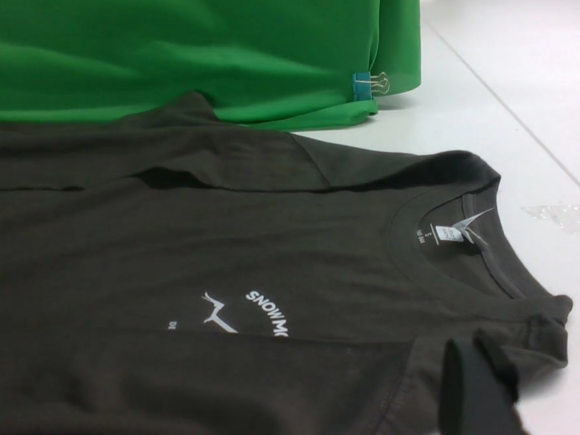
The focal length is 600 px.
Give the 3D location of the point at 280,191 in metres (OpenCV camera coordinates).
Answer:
(-0.009, -0.023, 0.534)

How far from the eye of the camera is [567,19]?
1.003 m

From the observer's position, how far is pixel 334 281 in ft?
1.375

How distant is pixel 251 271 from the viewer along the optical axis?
433 mm

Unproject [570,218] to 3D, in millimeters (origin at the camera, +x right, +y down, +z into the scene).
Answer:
(229, 1, 480)

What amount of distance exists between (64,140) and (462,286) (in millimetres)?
415

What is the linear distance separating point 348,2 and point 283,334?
1.256 ft

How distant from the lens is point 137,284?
0.424 m

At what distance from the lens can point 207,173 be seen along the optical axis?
560 millimetres

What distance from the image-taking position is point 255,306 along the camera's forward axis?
401mm

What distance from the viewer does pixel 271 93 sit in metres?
0.664

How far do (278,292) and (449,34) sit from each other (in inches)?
27.23

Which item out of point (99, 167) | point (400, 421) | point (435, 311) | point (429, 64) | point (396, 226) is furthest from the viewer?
point (429, 64)

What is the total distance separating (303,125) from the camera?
0.661 m

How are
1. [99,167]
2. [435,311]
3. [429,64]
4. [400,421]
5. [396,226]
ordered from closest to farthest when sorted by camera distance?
[400,421] → [435,311] → [396,226] → [99,167] → [429,64]

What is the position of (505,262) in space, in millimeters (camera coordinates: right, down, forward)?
(156, 32, 426)

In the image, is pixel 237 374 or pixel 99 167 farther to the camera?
pixel 99 167

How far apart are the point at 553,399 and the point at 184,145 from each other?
0.406 meters

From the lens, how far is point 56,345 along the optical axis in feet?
1.217

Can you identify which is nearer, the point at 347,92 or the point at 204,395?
the point at 204,395

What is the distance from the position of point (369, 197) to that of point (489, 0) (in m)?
0.794

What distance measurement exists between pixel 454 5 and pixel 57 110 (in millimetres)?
775

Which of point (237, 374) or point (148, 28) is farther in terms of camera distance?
point (148, 28)
